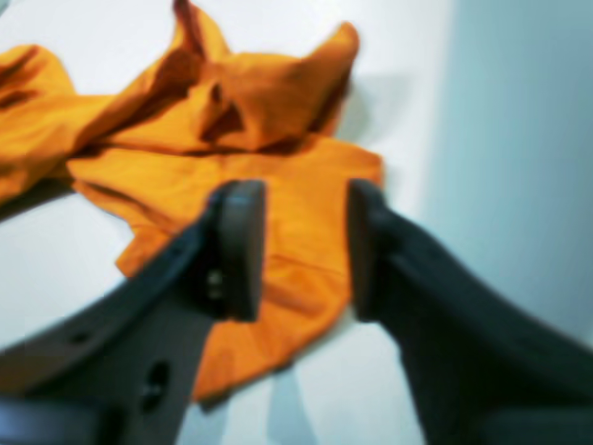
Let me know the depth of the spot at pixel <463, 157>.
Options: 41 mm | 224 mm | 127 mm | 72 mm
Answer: 224 mm
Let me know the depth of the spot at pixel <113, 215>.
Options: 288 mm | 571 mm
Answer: 288 mm
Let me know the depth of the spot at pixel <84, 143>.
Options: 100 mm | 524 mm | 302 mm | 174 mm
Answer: 302 mm
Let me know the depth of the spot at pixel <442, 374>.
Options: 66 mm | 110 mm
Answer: 66 mm
